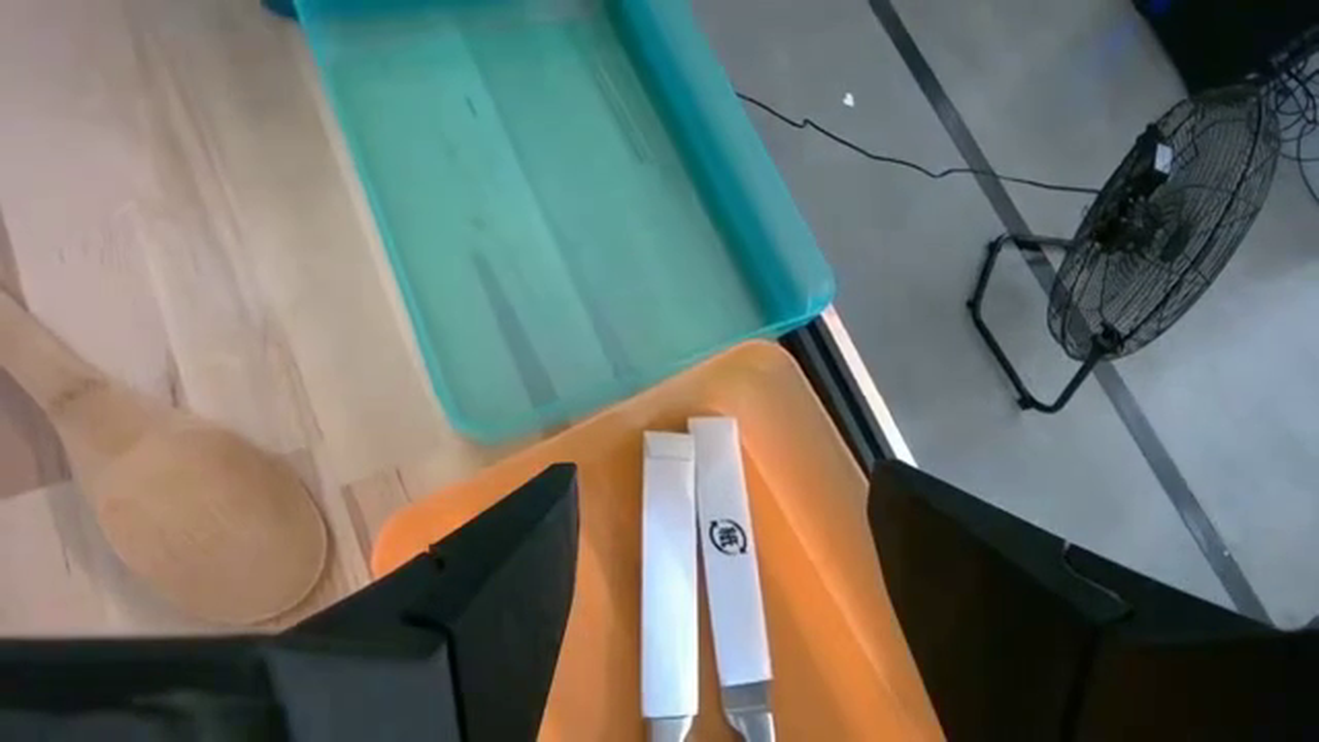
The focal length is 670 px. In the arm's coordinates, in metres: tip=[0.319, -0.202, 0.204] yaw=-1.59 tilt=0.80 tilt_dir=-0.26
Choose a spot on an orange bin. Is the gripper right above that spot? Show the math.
Orange bin: at (850, 691)
Where the gripper would land: (580, 598)
Offset right in the picture: about 0.134 m
Offset up in the picture: about -0.038 m
Picture right, in the arm's axes = (cos(yaw), sin(yaw)) = (cos(-1.59), sin(-1.59)) = (-0.019, -1.000)
Picture up, in the arm's axes = (-sin(yaw), cos(yaw)) = (1.000, -0.019)
Move = offset right * picture right + offset up * picture up = 0.134 * (-0.019, -1.000) + (-0.038) * (1.000, -0.019) = (-0.041, -0.133) m
Target = tip + move = (0.319, -0.202) + (-0.041, -0.133) = (0.278, -0.335) m
Length of the move = sqrt((-0.041)^2 + (-0.133)^2) = 0.139 m
Lined up (within 0.02 m)? 0.139 >= 0.02, so no
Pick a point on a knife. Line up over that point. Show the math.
Knife: at (722, 477)
Where the gripper would land: (580, 598)
Offset right in the picture: about 0.065 m
Offset up in the picture: about 0.058 m
Picture right, in the arm's axes = (cos(yaw), sin(yaw)) = (cos(-1.59), sin(-1.59)) = (-0.019, -1.000)
Picture up, in the arm's axes = (-sin(yaw), cos(yaw)) = (1.000, -0.019)
Move = offset right * picture right + offset up * picture up = 0.065 * (-0.019, -1.000) + 0.058 * (1.000, -0.019) = (0.057, -0.066) m
Target = tip + move = (0.319, -0.202) + (0.057, -0.066) = (0.376, -0.268) m
Length of the move = sqrt(0.057^2 + (-0.066)^2) = 0.087 m
Lined up to begin with (within 0.02 m)? 0.087 >= 0.02, so no
